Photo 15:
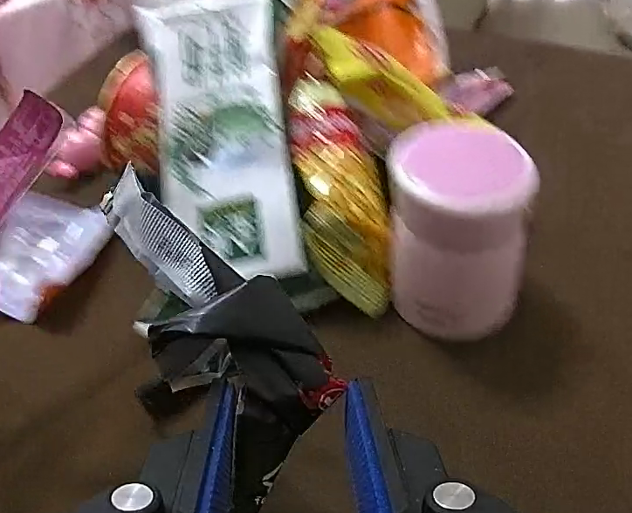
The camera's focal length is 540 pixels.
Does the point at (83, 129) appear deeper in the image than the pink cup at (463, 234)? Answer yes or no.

yes

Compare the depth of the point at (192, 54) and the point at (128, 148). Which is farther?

point at (128, 148)

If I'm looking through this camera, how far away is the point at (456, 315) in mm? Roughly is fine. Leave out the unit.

195

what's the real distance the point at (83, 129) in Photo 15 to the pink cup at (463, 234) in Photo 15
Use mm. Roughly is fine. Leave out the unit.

251

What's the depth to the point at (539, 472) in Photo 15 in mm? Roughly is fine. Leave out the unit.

159

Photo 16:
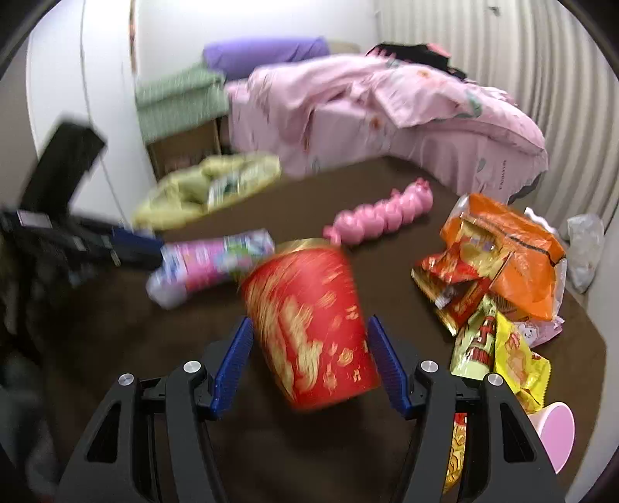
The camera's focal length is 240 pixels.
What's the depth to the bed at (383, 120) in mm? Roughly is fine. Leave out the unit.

393

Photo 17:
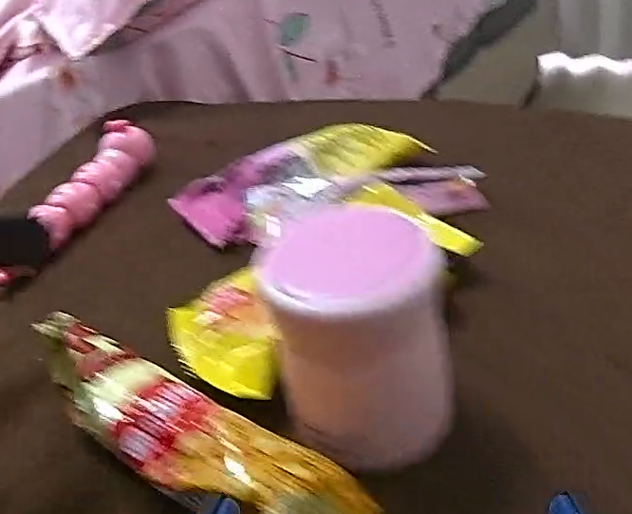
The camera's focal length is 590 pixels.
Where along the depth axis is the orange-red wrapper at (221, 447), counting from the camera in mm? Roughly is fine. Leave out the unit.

140

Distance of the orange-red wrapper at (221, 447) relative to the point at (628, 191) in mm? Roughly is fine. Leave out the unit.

243

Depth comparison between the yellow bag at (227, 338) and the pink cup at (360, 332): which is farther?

yellow bag

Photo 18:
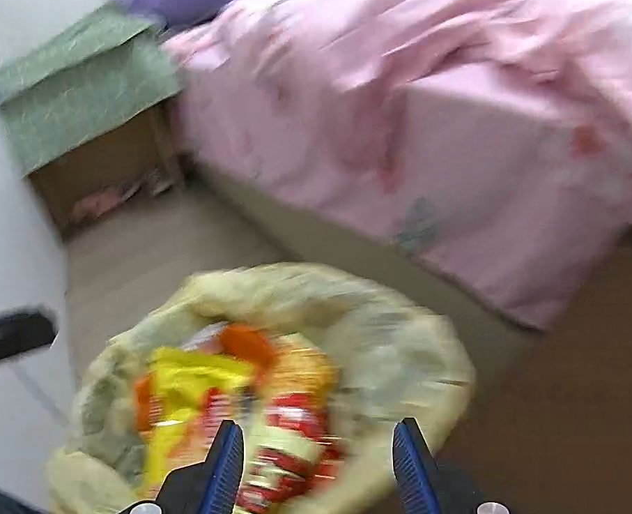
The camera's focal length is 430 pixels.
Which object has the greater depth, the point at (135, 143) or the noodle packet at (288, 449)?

point at (135, 143)

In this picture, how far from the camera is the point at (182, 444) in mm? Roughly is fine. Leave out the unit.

240

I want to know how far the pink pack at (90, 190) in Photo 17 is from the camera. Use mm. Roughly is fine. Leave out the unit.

345

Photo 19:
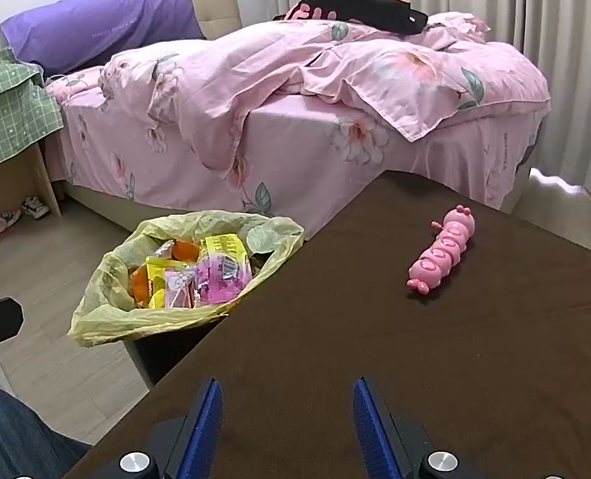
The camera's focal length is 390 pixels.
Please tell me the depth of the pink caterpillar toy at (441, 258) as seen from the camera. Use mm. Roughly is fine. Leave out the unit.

363

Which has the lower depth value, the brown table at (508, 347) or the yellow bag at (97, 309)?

brown table

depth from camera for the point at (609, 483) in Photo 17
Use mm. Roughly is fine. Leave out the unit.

148

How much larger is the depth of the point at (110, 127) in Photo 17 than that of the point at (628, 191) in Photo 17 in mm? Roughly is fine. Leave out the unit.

102

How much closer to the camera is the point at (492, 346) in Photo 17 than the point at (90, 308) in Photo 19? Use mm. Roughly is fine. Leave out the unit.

178

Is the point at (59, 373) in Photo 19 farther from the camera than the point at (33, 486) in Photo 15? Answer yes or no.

yes

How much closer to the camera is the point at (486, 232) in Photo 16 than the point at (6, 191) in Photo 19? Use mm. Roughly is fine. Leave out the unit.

1453

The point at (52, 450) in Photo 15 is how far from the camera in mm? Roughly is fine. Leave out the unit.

182

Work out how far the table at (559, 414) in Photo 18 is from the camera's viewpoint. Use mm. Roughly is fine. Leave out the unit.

170

